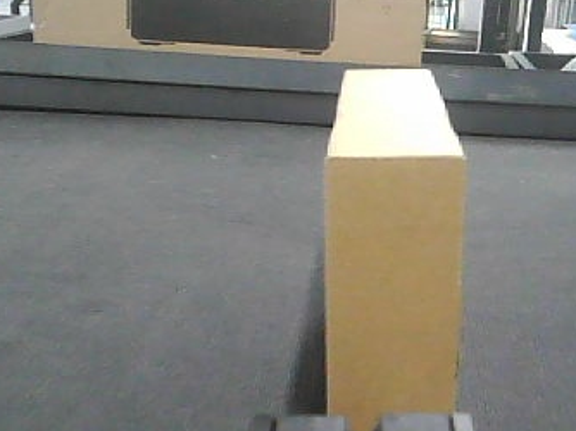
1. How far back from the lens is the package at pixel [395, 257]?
30.5 centimeters
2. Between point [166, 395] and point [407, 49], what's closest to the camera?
point [166, 395]
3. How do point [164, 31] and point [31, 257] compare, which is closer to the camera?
point [31, 257]
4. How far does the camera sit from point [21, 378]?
45.0 centimeters
